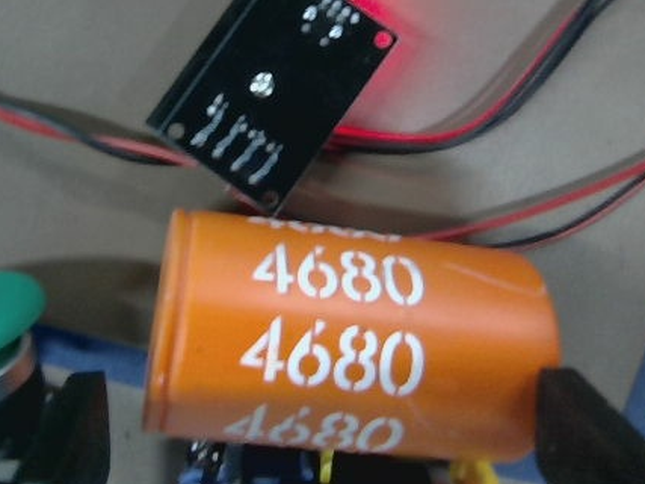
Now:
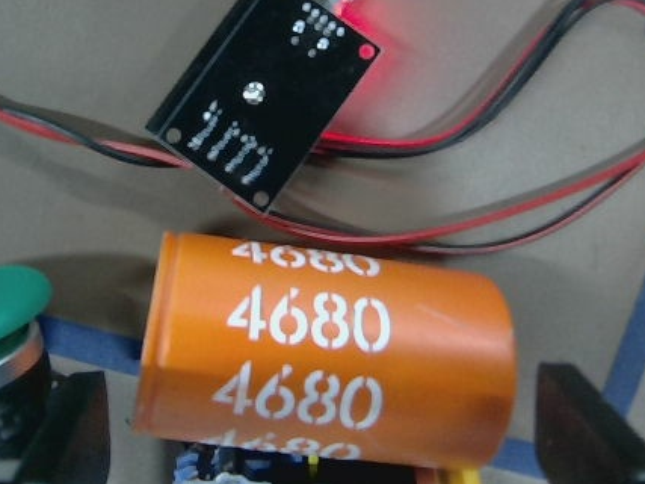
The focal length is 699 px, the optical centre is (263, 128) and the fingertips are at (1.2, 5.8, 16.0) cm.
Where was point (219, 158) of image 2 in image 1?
[226, 155]
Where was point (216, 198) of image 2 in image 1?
[222, 199]
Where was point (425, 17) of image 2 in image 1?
[444, 2]
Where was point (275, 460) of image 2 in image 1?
[285, 477]
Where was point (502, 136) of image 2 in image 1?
[525, 130]
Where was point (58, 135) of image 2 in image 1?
[51, 131]
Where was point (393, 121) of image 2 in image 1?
[410, 114]
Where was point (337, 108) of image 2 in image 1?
[351, 100]
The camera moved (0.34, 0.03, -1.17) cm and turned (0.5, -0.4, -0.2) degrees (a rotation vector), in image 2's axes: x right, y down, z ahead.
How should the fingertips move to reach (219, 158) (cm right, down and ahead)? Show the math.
Match in image 1: (226, 155)
Lens distortion: small
Corrected for the turn = (226, 155) rotated by (-0.5, 0.4, 0.2) degrees = (231, 161)
Parallax in x = 231 - 219 = 12 px
Pixels from centre = 231 - 263 = -32 px
Depth = (focal length · move right - pixels from centre · move ahead) / parallax = (699 · 0.34 - (-32) · (-1.17)) / 12 = (237.66 - 37.44) / 12 = 200.22 / 12 = 16.7 cm
Right of the camera = (x - centre x) · depth / focal length = (219 - 263) · 16.7 / 699 = -1.1 cm
Down from the camera = (y - centre y) · depth / focal length = (158 - 128) · 16.7 / 699 = 0.7 cm
Offset = (right, down, depth) - fingertips = (-1.1, 0.7, 16.7) - (1.2, 5.8, 16.0) = (-2.3, -5.1, 0.7) cm
If I closed now, would that point be between the fingertips? no
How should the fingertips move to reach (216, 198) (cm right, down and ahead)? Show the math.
Match in image 1: (222, 199)
Lens distortion: small
Corrected for the turn = (222, 199) rotated by (-0.5, 0.4, 0.2) degrees = (227, 205)
Parallax in x = 227 - 216 = 11 px
Pixels from centre = 227 - 263 = -36 px
Depth = (focal length · move right - pixels from centre · move ahead) / parallax = (699 · 0.34 - (-36) · (-1.17)) / 11 = (237.66 - 42.12) / 11 = 195.54 / 11 = 17.8 cm
Right of the camera = (x - centre x) · depth / focal length = (216 - 263) · 17.8 / 699 = -1.2 cm
Down from the camera = (y - centre y) · depth / focal length = (198 - 128) · 17.8 / 699 = 1.8 cm
Offset = (right, down, depth) - fingertips = (-1.2, 1.8, 17.8) - (1.2, 5.8, 16.0) = (-2.4, -4.0, 1.8) cm
If I closed now, would that point be between the fingertips? no
